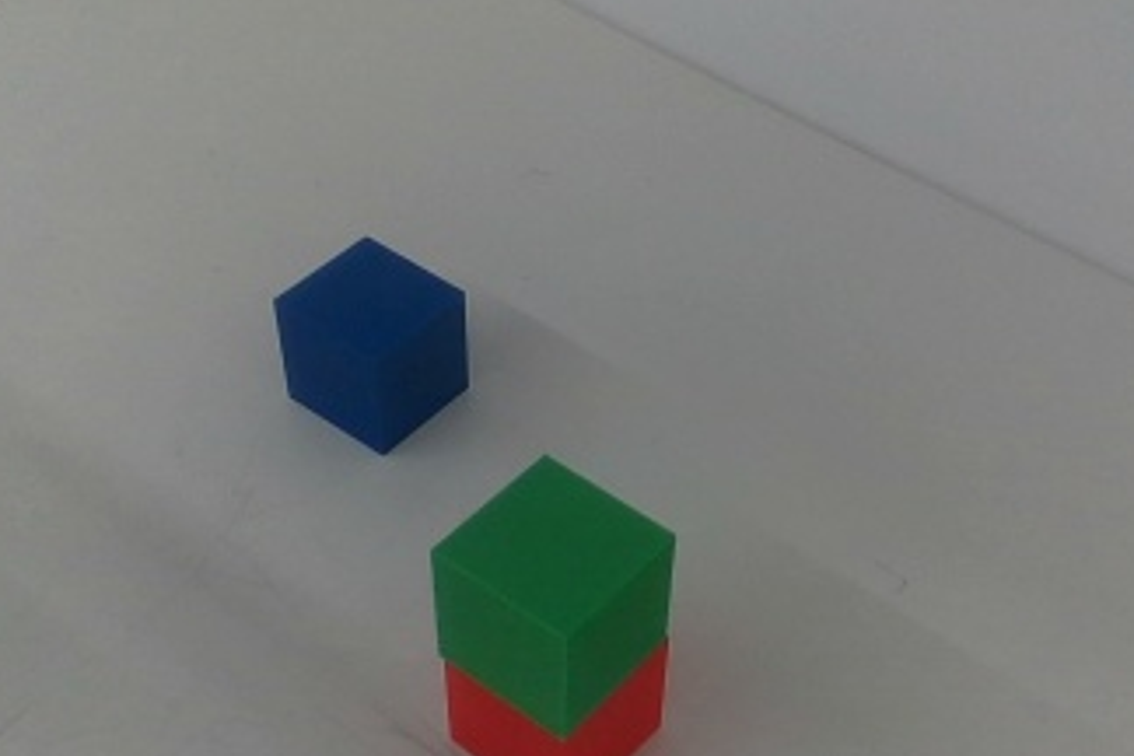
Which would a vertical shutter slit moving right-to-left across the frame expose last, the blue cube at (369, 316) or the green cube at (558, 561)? the blue cube
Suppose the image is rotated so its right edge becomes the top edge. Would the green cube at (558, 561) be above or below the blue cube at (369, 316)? above
